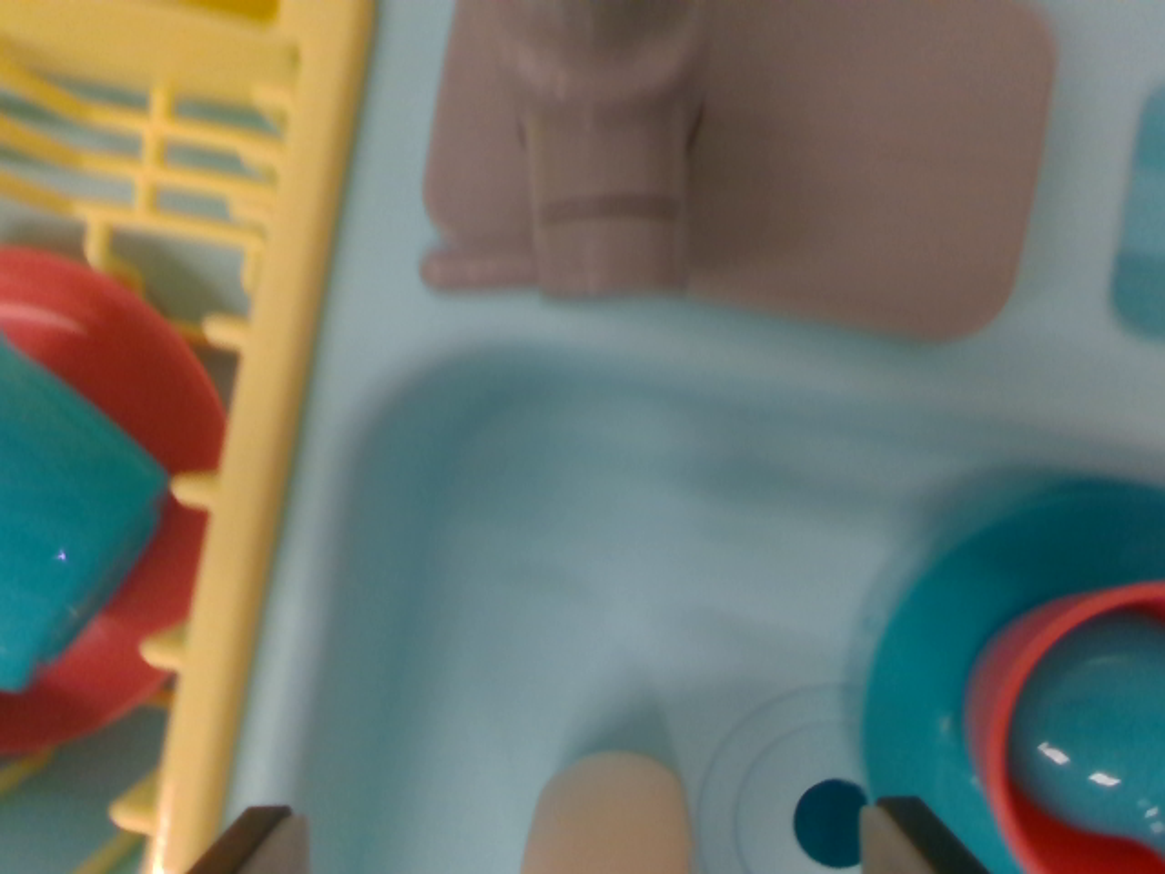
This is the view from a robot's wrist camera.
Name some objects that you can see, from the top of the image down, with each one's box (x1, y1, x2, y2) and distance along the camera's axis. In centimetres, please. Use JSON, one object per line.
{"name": "yellow dish rack", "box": [0, 0, 375, 874], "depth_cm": 20.9}
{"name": "light blue toy sink", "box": [228, 0, 1165, 874], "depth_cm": 23.2}
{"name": "red plate", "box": [0, 248, 226, 754], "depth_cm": 21.6}
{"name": "teal bowl", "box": [861, 481, 1165, 874], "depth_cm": 21.7}
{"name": "red cup", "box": [965, 583, 1165, 874], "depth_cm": 19.7}
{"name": "beige rounded object", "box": [522, 752, 692, 874], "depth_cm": 19.9}

